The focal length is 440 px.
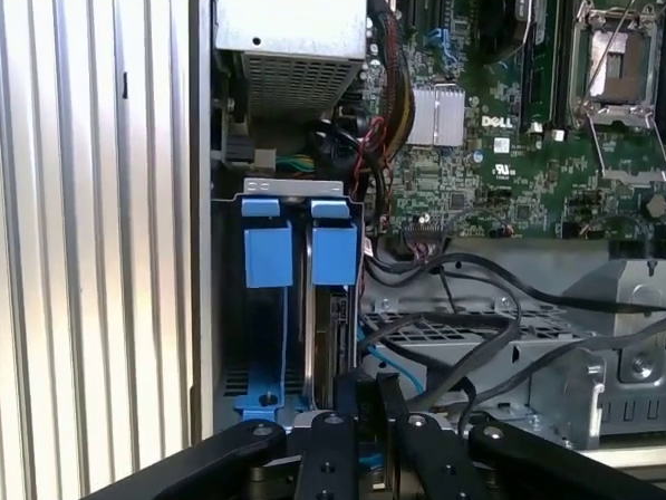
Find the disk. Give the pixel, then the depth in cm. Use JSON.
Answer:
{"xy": [334, 339], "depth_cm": 20.9}

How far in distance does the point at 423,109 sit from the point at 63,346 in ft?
1.07

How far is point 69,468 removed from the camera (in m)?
0.34

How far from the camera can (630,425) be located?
0.30 m

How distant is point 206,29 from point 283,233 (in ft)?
0.29

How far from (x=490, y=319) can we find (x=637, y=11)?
283 millimetres

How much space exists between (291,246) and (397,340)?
0.351 ft

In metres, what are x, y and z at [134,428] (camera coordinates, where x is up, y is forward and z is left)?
(-0.141, 0.342, 0.157)

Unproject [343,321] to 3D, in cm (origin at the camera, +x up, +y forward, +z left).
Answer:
(-3.4, 20.9, -0.5)

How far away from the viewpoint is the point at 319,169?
11.03 inches

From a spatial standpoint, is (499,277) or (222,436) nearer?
(222,436)

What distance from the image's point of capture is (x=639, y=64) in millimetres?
366

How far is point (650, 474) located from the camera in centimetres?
22.5

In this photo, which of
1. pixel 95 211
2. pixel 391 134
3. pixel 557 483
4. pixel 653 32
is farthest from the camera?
pixel 653 32

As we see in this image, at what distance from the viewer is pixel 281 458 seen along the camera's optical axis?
0.340 ft

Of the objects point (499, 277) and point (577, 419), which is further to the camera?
point (499, 277)

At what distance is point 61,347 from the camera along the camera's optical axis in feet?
1.08

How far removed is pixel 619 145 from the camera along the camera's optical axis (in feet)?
1.23
